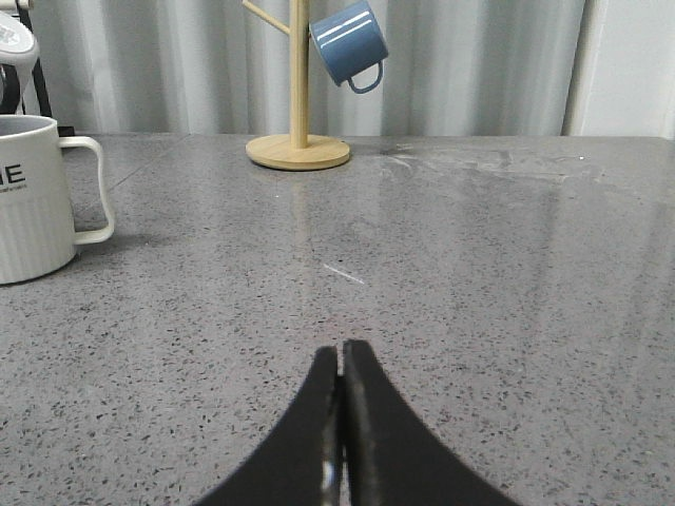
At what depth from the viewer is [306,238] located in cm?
41.2

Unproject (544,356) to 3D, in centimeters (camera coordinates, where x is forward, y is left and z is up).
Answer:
(27.5, -11.0, -6.1)

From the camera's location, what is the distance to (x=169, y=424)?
229mm

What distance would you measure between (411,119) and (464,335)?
1.838ft

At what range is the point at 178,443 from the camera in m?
0.22

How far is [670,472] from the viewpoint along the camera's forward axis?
207 millimetres

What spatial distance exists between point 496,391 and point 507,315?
0.07 metres

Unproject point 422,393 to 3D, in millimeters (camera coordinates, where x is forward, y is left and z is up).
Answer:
(247, -42, -73)

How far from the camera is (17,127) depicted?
0.37 meters

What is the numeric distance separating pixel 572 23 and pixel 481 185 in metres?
0.34

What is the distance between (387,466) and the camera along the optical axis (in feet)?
0.23

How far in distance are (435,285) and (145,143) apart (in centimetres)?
50.1

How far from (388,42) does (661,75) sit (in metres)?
0.38

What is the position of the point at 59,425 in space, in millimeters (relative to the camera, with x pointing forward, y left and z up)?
(228, 120, -80)

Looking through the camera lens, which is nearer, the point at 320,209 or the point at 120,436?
the point at 120,436

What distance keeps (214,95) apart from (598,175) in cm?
51.8

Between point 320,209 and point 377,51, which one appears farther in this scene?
point 377,51

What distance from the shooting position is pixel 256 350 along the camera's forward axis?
278mm

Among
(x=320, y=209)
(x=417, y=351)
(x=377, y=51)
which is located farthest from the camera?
(x=377, y=51)

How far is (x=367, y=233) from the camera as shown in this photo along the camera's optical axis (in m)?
0.42

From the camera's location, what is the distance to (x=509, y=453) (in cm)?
21.5

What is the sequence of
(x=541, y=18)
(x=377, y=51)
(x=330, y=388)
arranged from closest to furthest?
(x=330, y=388)
(x=377, y=51)
(x=541, y=18)
